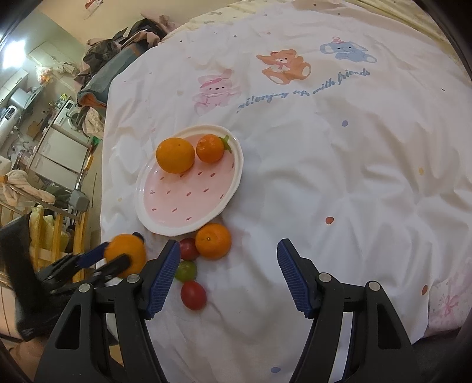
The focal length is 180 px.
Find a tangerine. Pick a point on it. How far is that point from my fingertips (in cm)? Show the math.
Where the fingertips would meet: pixel (230, 246), depth ~ 12.9 cm
Tangerine: pixel (174, 153), depth ~ 26.8 cm
Forward = object depth - fingertip depth = 26.8 - 12.9 = 13.9 cm
Right of the fingertips ~ -8.5 cm
Down from the fingertips ~ -10.2 cm
Straight-line distance = sqrt(forward**2 + right**2 + down**2) = sqrt(13.9**2 + (-8.5)**2 + (-10.2)**2) = 19.2 cm
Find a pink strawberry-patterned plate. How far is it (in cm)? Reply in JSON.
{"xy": [174, 205], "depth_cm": 28.5}
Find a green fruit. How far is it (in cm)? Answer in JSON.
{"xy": [185, 272], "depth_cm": 21.5}
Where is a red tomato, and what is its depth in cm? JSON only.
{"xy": [192, 293], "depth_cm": 19.3}
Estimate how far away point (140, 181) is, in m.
0.31
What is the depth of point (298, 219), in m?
0.19
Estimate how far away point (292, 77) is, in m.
0.28
